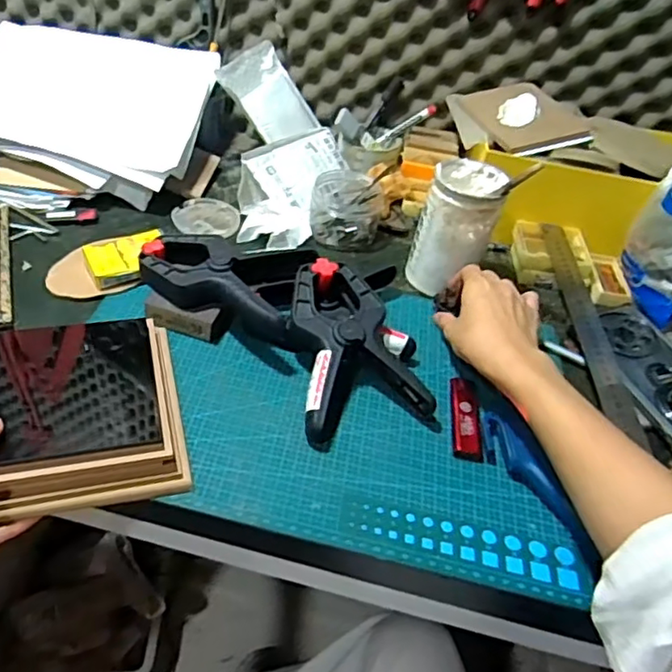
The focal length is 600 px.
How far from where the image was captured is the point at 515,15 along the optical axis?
0.722 metres

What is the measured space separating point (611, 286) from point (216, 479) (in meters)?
0.510

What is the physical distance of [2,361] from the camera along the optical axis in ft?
4.509

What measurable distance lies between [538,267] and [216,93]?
471mm

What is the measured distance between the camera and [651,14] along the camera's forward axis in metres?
0.692

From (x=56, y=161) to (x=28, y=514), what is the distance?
42.6 centimetres

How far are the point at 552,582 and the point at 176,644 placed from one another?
83.5 cm

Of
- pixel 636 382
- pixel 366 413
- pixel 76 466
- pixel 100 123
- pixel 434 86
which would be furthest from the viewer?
pixel 434 86

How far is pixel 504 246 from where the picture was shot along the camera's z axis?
741 millimetres

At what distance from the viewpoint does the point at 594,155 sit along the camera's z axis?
70.8 centimetres

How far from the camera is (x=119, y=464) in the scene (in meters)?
0.432

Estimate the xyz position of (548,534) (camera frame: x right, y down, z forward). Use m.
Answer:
(0.156, 0.147, 0.480)

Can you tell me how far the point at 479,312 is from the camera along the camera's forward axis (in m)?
0.539

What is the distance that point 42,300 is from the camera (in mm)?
563

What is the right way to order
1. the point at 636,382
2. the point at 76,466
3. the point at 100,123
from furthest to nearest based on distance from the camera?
1. the point at 100,123
2. the point at 636,382
3. the point at 76,466

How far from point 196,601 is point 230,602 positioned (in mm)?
62

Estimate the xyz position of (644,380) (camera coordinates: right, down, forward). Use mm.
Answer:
(281, 38, 590)

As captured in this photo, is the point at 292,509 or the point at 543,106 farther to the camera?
the point at 543,106

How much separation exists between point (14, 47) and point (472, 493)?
2.456ft

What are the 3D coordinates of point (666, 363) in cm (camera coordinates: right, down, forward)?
(30.6, 2.3, 60.3)

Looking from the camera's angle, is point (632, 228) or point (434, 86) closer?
point (632, 228)

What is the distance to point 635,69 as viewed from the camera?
74.5cm

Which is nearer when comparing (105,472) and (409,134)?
(105,472)
